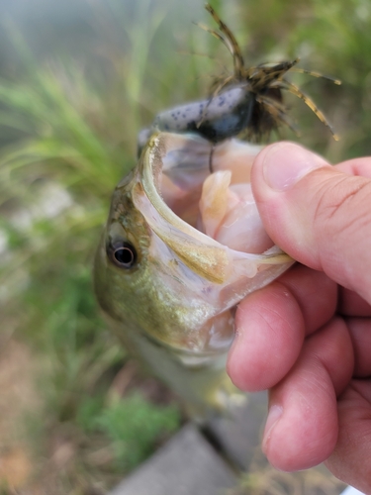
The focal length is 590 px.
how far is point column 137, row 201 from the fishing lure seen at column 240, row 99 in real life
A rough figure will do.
41 mm
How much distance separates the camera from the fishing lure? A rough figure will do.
163 mm
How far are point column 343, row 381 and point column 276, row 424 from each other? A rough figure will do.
34 mm
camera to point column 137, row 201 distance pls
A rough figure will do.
158 mm
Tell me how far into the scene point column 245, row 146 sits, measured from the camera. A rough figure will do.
181 mm
